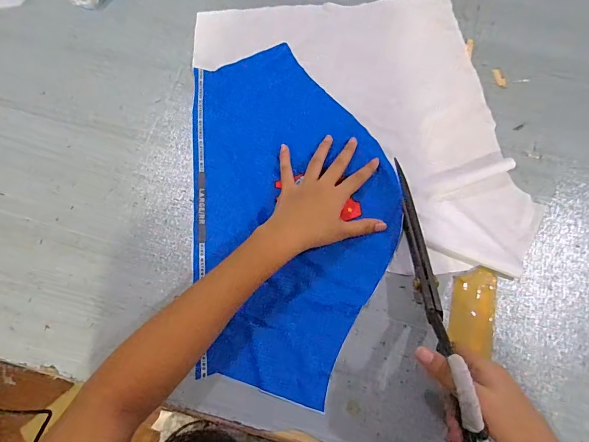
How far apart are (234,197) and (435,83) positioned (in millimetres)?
305

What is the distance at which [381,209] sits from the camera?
427 millimetres

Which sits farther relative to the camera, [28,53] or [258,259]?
[28,53]

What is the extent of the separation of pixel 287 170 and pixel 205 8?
0.276 m

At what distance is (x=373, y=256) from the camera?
1.346ft

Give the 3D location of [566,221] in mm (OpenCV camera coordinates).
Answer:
(327, 0, 440)

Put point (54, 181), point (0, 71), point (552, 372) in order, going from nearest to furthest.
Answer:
point (552, 372)
point (54, 181)
point (0, 71)

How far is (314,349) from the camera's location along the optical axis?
0.384 m

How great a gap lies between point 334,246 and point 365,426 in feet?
0.599

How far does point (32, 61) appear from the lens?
47.9 centimetres

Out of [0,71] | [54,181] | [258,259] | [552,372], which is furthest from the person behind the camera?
[0,71]

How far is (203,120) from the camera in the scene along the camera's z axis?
45.9 centimetres

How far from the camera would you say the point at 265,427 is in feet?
1.171

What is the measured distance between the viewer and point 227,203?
16.79 inches

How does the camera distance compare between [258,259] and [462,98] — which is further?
[462,98]

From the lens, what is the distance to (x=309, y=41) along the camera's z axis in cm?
50.4

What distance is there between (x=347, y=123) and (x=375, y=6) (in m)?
0.196

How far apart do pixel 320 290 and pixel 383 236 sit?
0.313ft

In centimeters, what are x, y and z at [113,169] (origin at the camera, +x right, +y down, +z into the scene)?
(-21.6, -6.2, 43.8)

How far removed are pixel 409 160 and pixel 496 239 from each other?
137 millimetres

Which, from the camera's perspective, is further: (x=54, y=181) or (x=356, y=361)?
(x=54, y=181)

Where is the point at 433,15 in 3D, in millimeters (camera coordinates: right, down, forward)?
(198, -292, 521)

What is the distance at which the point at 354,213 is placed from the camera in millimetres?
428
